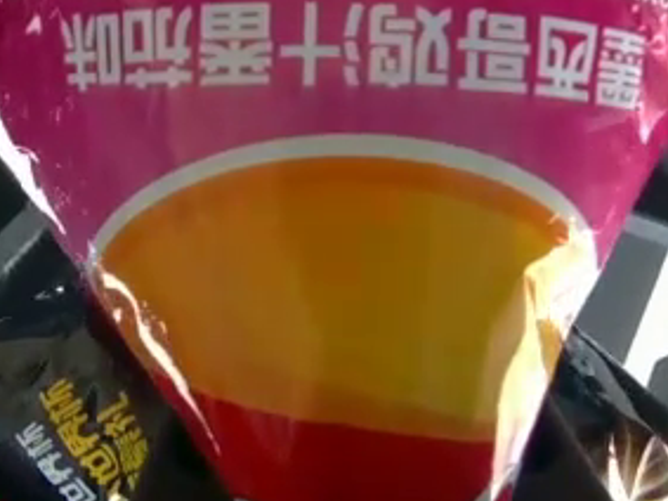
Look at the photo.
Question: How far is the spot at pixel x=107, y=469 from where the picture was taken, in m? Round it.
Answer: Around 0.10m.

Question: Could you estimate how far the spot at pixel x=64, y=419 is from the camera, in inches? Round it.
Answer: It's roughly 4in from the lens.

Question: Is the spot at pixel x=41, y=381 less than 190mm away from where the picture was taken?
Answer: yes

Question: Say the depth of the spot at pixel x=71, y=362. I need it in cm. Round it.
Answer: That's 10cm.

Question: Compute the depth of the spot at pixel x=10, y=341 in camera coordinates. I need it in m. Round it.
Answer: Roughly 0.11m from the viewpoint.

